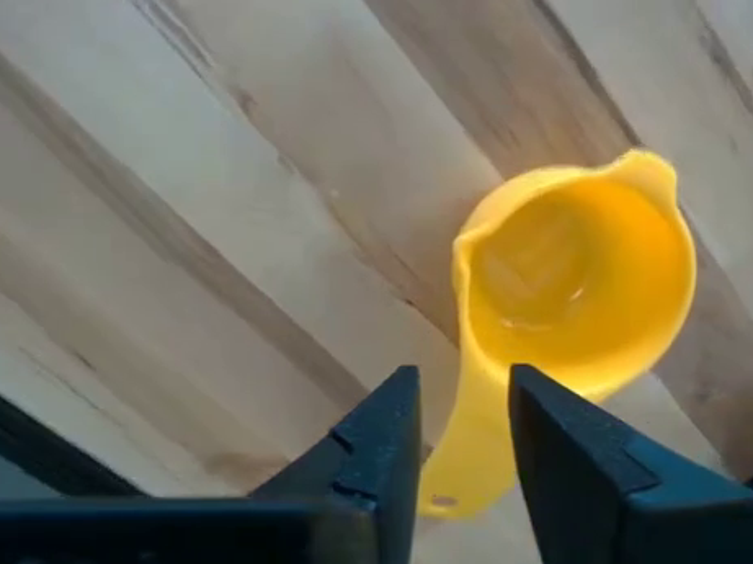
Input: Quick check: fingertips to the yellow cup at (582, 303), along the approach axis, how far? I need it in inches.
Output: 3.3
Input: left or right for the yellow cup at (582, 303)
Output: right
